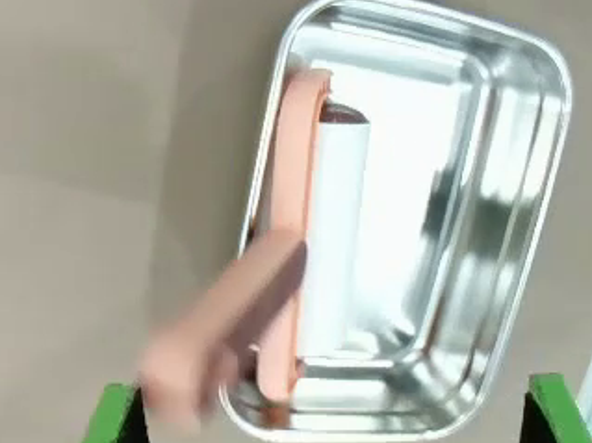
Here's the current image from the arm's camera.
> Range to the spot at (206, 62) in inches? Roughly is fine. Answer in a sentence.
I'd say 11 inches.
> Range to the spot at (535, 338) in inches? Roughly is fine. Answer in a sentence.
I'd say 14 inches.
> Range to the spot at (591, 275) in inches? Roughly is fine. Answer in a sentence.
I'd say 14 inches.
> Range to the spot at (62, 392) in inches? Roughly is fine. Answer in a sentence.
I'd say 12 inches.
